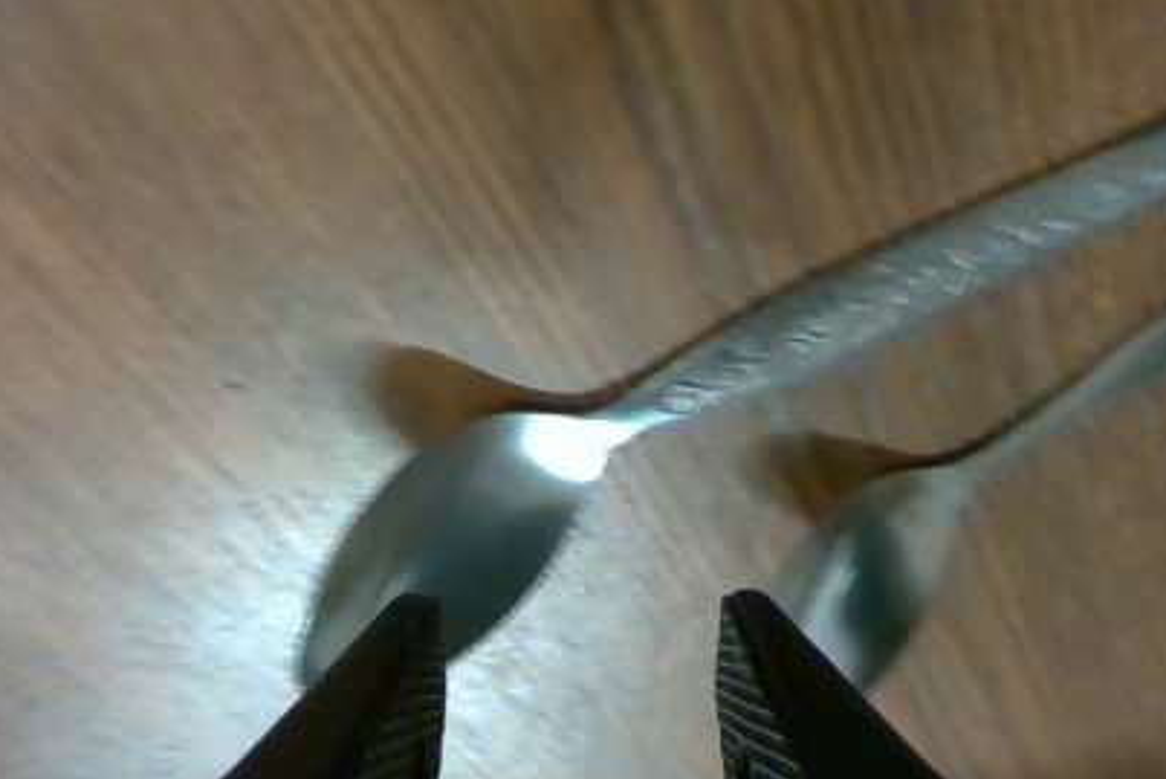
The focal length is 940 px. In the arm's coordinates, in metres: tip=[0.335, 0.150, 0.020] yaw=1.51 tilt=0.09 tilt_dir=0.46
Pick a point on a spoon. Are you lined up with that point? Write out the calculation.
Spoon: pixel (452, 540)
Spot straight below the gripper: (569, 458)
Offset right in the picture ≈ -0.015 m
Offset up in the picture ≈ -0.010 m
Picture right, in the arm's axes = (cos(yaw), sin(yaw)) = (cos(1.51), sin(1.51)) = (0.061, 0.998)
Picture up, in the arm's axes = (-sin(yaw), cos(yaw)) = (-0.998, 0.061)
Move = offset right × picture right + offset up × picture up = -0.015 × (0.061, 0.998) + (-0.010) × (-0.998, 0.061) = (0.009, -0.016) m
New position = tip + move = (0.335, 0.150) + (0.009, -0.016) = (0.344, 0.134) m
Length of the move = √(0.009² + (-0.016)²) = 0.018 m
Lined up (within 0.02 m)? 0.018 < 0.02, so yes
